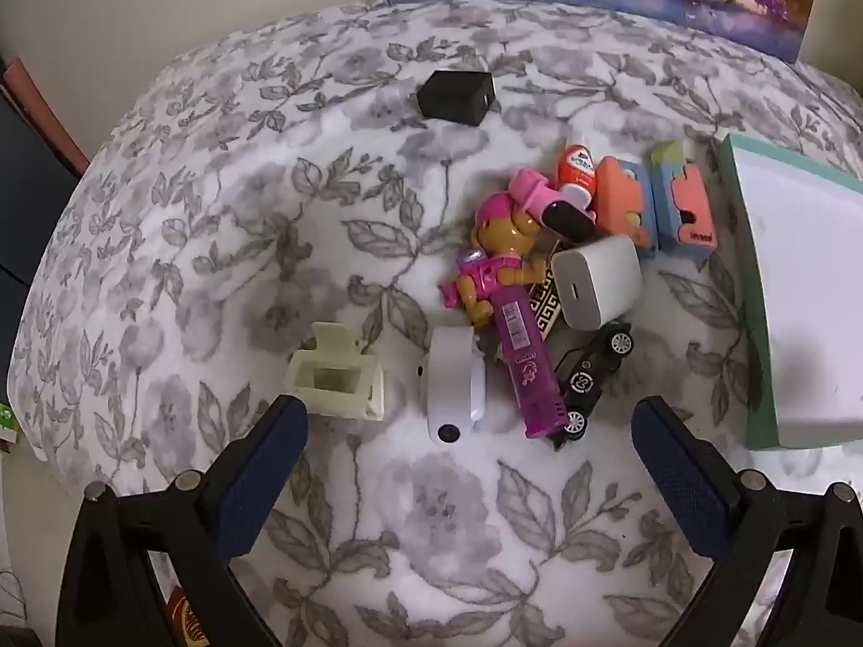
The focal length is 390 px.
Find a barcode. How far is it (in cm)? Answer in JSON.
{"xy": [512, 314], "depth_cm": 19.3}
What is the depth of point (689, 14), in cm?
34.0
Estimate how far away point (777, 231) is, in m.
0.225
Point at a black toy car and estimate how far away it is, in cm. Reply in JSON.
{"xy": [613, 343], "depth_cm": 17.4}
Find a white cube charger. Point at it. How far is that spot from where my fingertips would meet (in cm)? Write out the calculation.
Where the fingertips would meet: pixel (467, 389), depth ≈ 13.1 cm
White cube charger: pixel (599, 278), depth ≈ 18.1 cm
Ahead = object depth − fingertip depth = 18.1 − 13.1 = 5.0 cm
Right of the fingertips ≈ 6.5 cm
Down from the fingertips ≈ -4.0 cm
Distance = √(ahead² + right² + down²) = √(5.0² + 6.5² + (-4.0)²) = 9.1 cm
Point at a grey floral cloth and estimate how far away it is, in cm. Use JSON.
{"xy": [276, 188], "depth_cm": 28.0}
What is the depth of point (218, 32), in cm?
46.8
